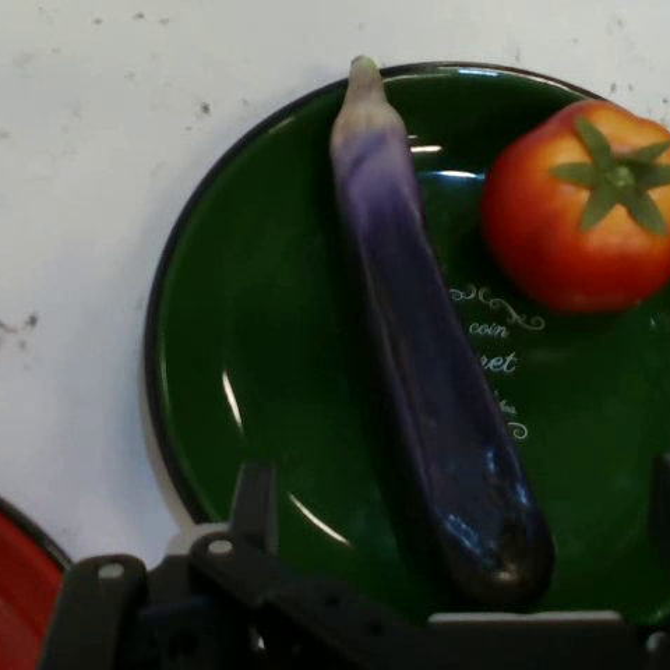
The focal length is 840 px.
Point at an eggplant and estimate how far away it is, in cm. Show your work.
Pixel: (415, 321)
Opposite edges: (339, 113), (514, 606)
Apparent span = sqrt((514 - 339)**2 + (606 - 113)**2) = 523 px
Real span ~ 18.6 cm
Distance = focal length * real span / apparent span = 840 * 18.6 / 523 = 29.9 cm
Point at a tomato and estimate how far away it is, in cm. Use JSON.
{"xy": [589, 210], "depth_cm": 27.9}
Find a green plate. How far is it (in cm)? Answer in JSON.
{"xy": [263, 337], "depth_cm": 32.1}
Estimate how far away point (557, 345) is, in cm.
32.6
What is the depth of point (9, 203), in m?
0.343
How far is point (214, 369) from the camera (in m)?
0.308
